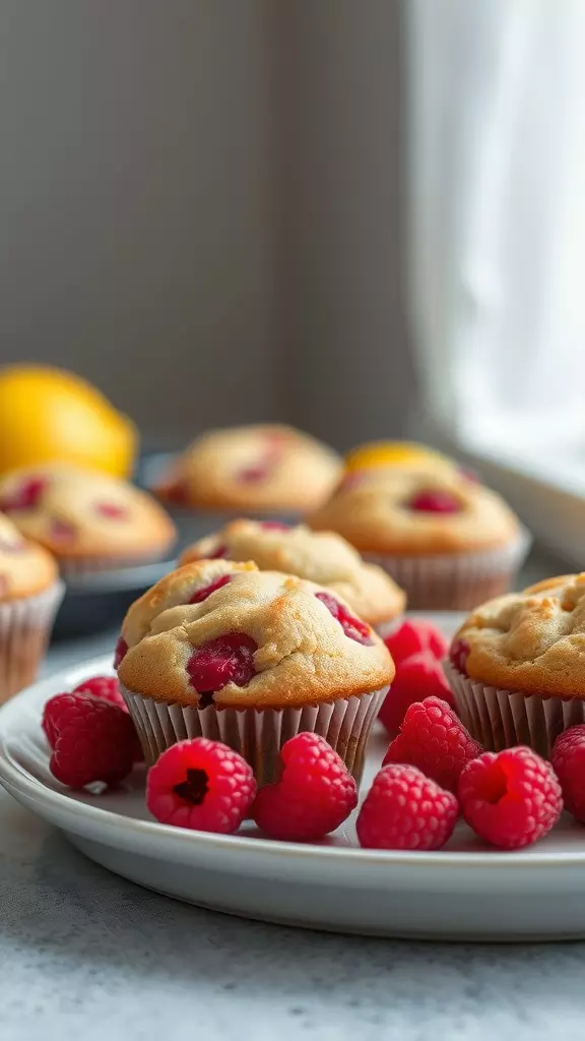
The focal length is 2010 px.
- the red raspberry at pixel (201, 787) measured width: 3 centimeters
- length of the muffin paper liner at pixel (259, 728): 6 centimeters
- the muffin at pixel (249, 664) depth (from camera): 54 centimeters
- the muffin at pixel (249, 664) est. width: 7 centimeters
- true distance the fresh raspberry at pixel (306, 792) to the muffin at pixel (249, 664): 5 centimeters
